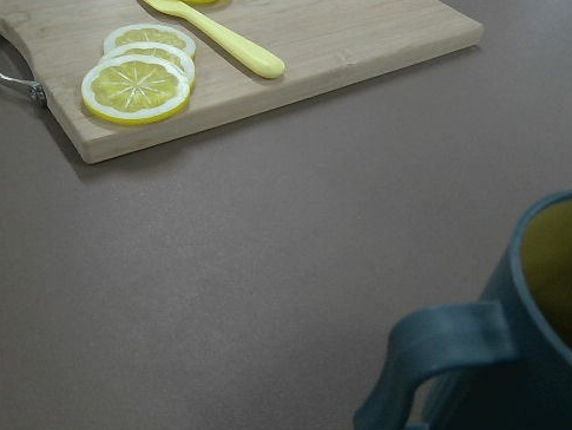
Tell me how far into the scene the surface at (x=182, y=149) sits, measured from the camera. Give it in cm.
30.8 centimeters
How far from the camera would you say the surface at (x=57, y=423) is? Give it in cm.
19.4 centimeters
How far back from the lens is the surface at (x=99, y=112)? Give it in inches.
11.2 inches
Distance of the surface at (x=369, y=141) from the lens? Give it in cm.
33.5 centimeters
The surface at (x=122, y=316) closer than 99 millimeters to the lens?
no
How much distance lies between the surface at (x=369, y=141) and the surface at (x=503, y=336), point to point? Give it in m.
0.200 meters
